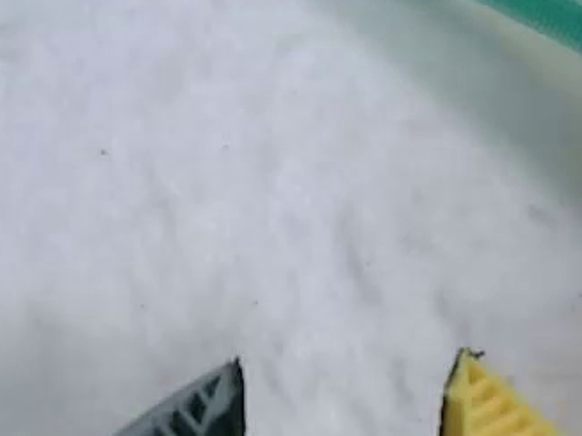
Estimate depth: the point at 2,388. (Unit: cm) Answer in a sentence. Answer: From the lens, the point at 2,388 is about 18.3 centimetres away.
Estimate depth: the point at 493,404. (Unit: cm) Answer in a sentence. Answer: From the lens, the point at 493,404 is about 11.6 centimetres away.
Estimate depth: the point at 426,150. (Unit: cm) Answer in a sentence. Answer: From the lens, the point at 426,150 is about 19.5 centimetres away.
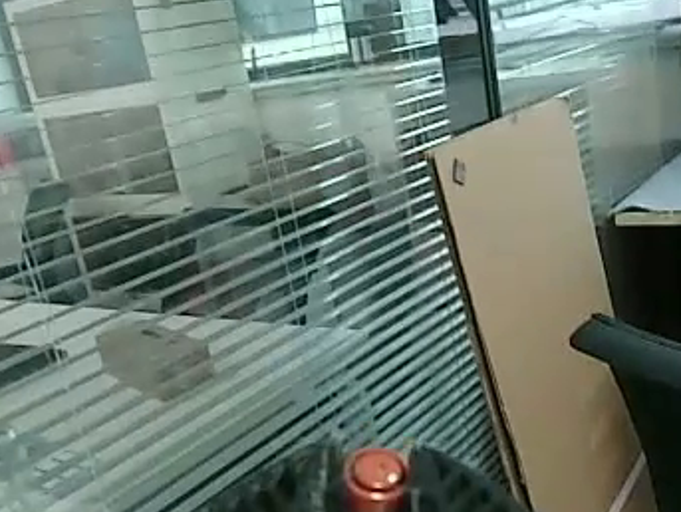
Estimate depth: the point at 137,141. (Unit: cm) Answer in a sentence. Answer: From the lens, the point at 137,141 is about 89.8 centimetres away.
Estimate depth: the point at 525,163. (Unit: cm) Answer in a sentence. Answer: From the lens, the point at 525,163 is about 128.0 centimetres away.
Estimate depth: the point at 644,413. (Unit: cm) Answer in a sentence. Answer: From the lens, the point at 644,413 is about 63.8 centimetres away.
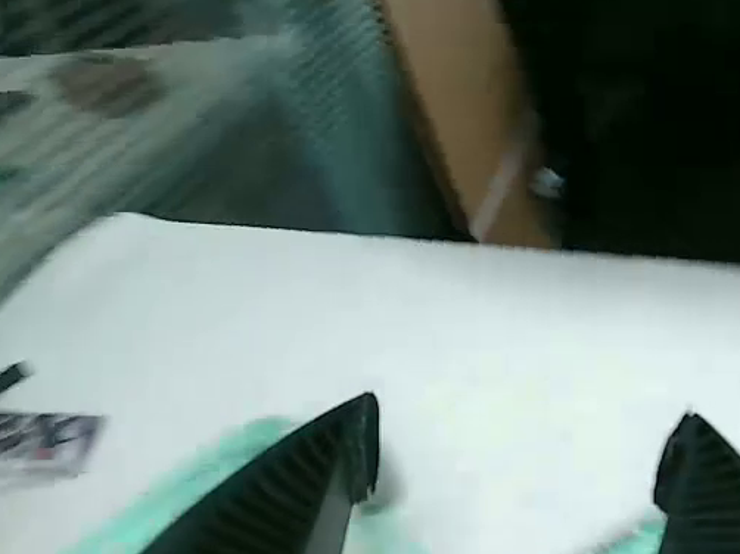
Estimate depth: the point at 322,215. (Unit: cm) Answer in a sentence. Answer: From the lens, the point at 322,215 is about 109.0 centimetres away.
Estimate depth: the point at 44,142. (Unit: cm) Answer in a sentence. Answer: From the lens, the point at 44,142 is about 73.7 centimetres away.
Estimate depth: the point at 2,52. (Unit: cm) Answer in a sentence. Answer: From the lens, the point at 2,52 is about 69.2 centimetres away.
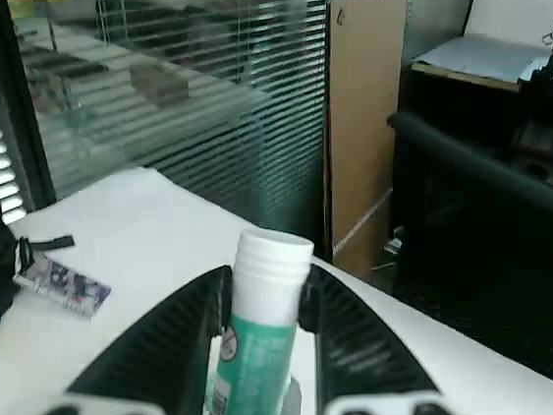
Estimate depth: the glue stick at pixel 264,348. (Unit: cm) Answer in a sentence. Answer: From the lens, the glue stick at pixel 264,348 is about 13.3 centimetres away.
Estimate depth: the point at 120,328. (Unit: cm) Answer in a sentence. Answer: From the lens, the point at 120,328 is about 53.8 centimetres away.
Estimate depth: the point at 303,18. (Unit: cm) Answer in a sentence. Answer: From the lens, the point at 303,18 is about 108.1 centimetres away.
